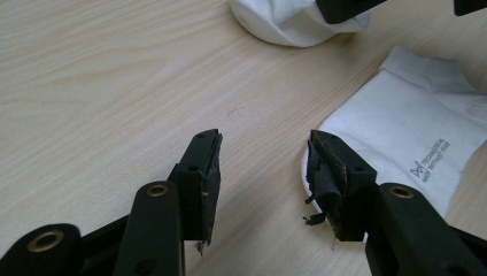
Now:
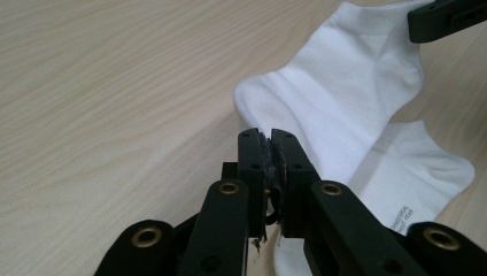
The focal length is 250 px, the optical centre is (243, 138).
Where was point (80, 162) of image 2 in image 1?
[85, 65]
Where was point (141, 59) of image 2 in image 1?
out of view
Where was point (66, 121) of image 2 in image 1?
[69, 25]
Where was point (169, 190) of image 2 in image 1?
[184, 99]
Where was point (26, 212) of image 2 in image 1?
[22, 106]
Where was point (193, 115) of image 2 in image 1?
[211, 33]
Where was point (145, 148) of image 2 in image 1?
[157, 58]
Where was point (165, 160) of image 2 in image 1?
[180, 71]
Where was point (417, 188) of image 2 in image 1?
[453, 122]
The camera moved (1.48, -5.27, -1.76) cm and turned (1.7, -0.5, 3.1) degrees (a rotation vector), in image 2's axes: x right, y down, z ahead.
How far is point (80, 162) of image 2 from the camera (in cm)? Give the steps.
In image 1: (85, 65)
Lens distortion: small
With the camera's turn undone = (85, 65) rotated by (-1.7, 0.5, -3.1) degrees = (86, 82)
Parallax in y = 82 − 162 = -80 px
Pixels from centre = 82 − 138 = -56 px
Depth = (focal length × move down − pixels from centre × move ahead) ÷ parallax = (250 × (-5.27) − (-56) × (-1.76)) ÷ (-80) = (-1317.5 − 98.56) ÷ (-80) = -1416.06 ÷ (-80) = 17.7 cm
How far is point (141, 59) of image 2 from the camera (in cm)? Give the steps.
In image 1: out of view, so can't triangulate
Depth by eye ≈ 23.3 cm
